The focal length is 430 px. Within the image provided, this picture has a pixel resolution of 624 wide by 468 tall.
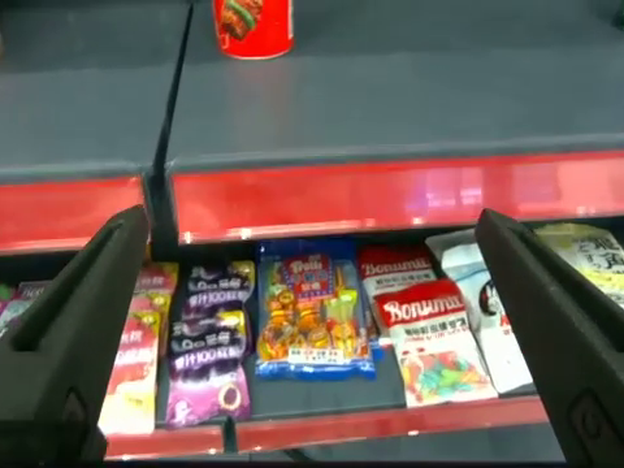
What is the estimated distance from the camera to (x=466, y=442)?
915 millimetres

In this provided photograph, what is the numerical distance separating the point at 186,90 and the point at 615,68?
0.329 m

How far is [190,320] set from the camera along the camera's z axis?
0.618m

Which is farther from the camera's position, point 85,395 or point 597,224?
point 597,224

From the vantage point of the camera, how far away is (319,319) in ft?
1.988

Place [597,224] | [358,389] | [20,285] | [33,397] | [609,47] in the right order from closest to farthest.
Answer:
[33,397] → [609,47] → [358,389] → [20,285] → [597,224]

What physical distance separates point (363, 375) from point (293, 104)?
15.76 inches

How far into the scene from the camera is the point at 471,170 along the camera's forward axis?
0.262 meters

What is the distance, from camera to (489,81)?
327 millimetres

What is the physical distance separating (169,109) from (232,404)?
1.277 feet

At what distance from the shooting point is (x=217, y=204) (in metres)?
0.249

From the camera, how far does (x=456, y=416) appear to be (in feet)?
1.884

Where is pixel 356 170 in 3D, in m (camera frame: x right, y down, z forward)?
(0.026, -0.037, 0.253)

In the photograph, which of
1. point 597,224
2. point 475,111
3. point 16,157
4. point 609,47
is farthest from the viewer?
point 597,224

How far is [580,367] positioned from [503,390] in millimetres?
571

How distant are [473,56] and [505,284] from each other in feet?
0.980

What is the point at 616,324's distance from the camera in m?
0.090

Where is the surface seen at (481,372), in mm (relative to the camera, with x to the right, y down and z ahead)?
(228, 188, 588)

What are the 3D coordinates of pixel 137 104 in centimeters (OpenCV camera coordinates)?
(-12.3, -9.1, 29.2)

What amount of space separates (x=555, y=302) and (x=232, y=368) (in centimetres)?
52.3

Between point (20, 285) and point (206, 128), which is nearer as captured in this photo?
point (206, 128)

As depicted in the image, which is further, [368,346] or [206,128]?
[368,346]

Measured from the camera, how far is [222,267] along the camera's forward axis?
68.1 centimetres
